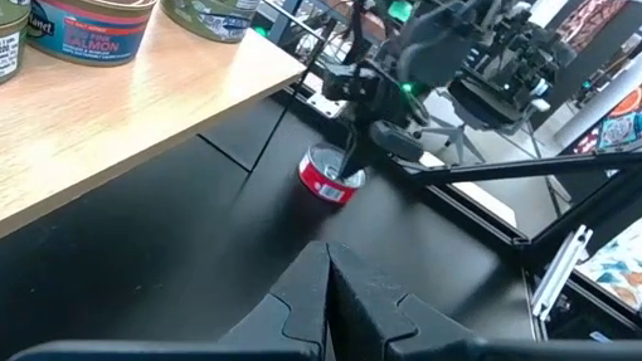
[request] Is the mat located at x=252, y=232 nearer the camera than the point at x=514, y=238 is? True or false?
[reply] True
[request] What's the z-distance of the point at x=418, y=273 from the camera?
[reply] 52.2 cm
[request] Depth-wise, which is further back, the point at x=134, y=77 or the point at x=189, y=40?
[reply] The point at x=189, y=40
